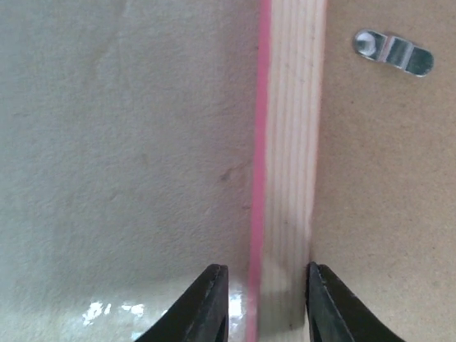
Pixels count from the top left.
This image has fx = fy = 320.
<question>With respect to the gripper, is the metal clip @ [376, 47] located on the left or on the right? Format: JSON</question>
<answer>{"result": "right"}</answer>
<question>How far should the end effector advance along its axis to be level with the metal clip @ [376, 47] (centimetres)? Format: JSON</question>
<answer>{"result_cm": 3.6}</answer>
